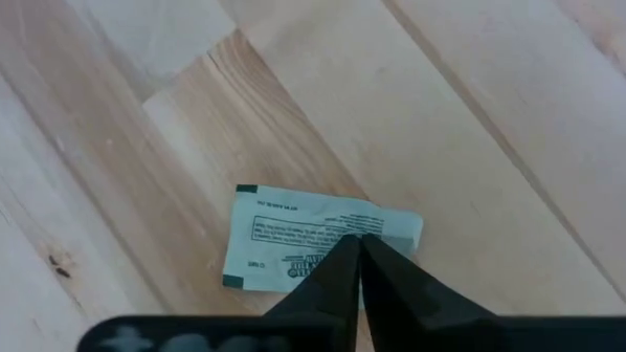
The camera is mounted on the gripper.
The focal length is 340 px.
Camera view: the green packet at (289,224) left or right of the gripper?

From what I can see, left.

